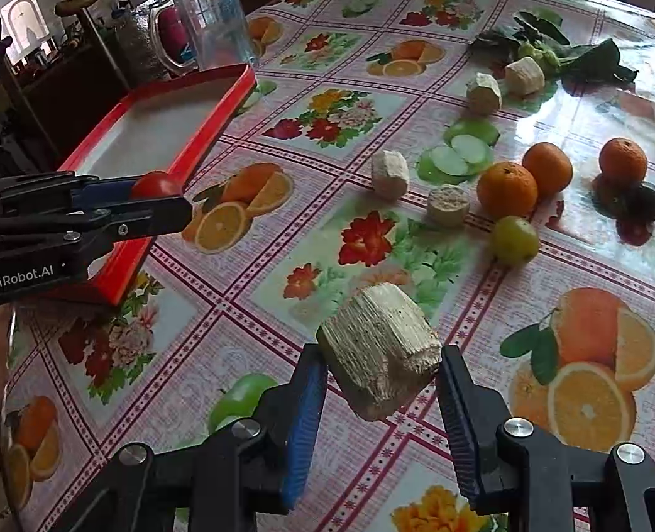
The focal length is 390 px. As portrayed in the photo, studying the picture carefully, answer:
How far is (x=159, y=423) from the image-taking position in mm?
186

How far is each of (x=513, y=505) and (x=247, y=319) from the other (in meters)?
0.175

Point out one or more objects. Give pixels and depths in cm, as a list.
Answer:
- dark plum [643,200]: 17.6 cm
- pale beige sugarcane chunk [379,349]: 10.6 cm
- green fruit [515,239]: 18.1 cm
- tomato [156,186]: 18.4 cm

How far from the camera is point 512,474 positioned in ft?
0.209

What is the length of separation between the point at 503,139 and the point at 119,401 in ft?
1.046

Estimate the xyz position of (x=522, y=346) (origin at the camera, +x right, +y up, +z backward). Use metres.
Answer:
(0.092, -0.039, -0.165)

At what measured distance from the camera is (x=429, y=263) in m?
0.208

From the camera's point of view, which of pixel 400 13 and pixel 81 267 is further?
pixel 400 13

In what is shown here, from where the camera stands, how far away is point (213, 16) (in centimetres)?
37.5

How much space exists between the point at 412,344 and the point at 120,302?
0.226 meters

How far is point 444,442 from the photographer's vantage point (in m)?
0.149

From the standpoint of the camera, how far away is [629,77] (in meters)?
0.250

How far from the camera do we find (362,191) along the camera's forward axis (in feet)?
0.840

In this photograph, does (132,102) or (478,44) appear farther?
(132,102)

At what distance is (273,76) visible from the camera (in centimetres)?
42.0

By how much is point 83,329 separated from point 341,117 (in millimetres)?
272

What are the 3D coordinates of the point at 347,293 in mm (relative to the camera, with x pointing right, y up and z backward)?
(11, -15, -209)

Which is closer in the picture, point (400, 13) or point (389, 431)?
point (389, 431)
